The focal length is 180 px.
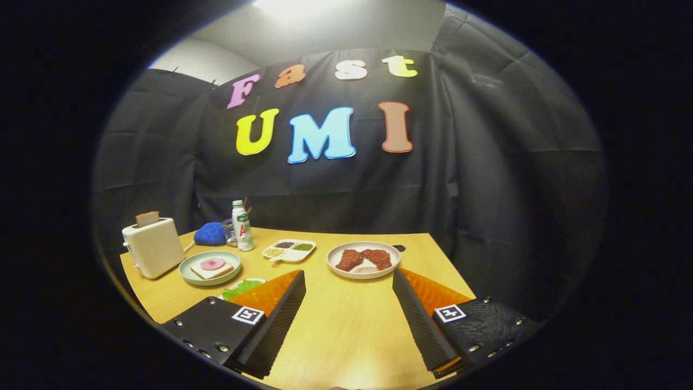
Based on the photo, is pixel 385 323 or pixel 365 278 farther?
pixel 365 278

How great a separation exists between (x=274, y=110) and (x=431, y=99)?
756mm

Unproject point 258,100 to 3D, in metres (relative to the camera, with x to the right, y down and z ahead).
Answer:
(-0.542, -0.674, 0.757)

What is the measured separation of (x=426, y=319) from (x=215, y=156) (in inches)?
47.37

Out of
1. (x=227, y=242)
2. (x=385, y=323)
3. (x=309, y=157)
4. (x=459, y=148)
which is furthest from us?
(x=309, y=157)

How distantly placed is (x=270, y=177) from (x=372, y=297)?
719mm

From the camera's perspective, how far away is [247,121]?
769 mm

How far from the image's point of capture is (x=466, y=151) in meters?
0.565

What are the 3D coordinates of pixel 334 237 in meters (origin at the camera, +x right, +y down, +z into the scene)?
(-0.059, 0.142, 0.602)

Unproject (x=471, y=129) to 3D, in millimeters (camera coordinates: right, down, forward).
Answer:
(479, -335, 534)

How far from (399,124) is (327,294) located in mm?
703

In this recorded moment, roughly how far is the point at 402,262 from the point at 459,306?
1.043 feet

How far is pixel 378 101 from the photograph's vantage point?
2.124 ft

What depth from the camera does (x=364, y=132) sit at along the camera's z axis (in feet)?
2.189

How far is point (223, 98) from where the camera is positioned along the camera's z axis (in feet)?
2.411

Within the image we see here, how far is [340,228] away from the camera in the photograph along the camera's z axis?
706mm

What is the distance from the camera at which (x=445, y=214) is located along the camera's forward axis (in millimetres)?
642

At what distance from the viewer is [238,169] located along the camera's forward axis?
0.793 metres

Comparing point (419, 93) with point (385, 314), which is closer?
point (385, 314)

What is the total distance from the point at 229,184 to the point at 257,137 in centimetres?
33.3

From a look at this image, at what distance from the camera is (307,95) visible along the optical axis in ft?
2.312

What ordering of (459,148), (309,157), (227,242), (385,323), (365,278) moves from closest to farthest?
(385,323) < (365,278) < (227,242) < (459,148) < (309,157)

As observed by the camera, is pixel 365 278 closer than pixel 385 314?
No
